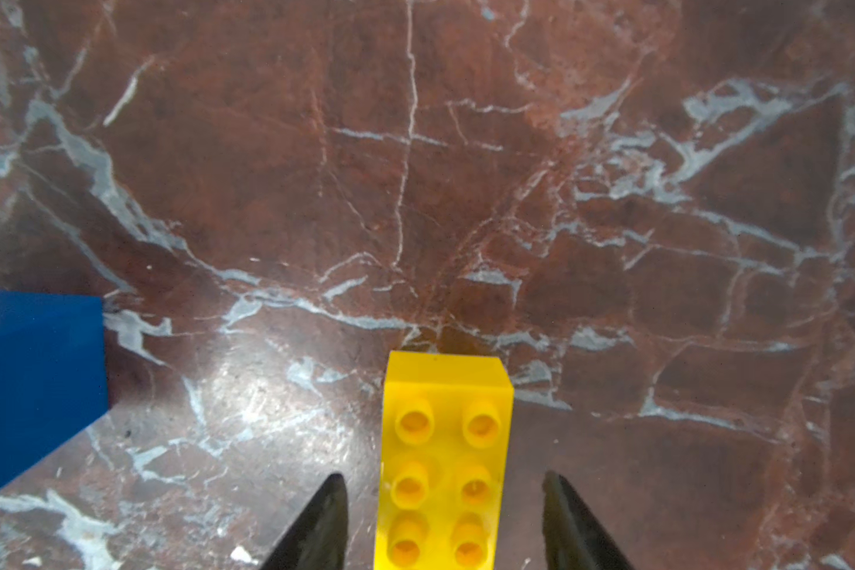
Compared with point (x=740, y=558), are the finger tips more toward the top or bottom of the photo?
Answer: Top.
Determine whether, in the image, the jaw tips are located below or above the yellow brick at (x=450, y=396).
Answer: Below.
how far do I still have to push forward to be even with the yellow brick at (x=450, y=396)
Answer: 1.0 cm.
